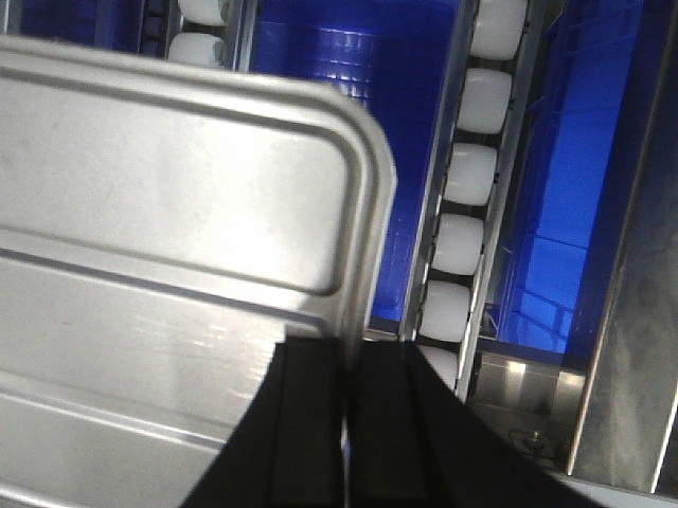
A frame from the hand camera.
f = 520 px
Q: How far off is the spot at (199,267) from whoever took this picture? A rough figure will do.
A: 127 mm
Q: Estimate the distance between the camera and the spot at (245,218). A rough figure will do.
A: 122 mm
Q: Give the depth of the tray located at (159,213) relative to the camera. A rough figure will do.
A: 126 mm
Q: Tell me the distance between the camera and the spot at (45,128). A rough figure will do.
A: 126 mm
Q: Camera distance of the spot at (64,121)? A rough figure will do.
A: 125 mm
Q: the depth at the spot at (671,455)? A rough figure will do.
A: 222 mm
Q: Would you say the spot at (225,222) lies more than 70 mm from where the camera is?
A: yep
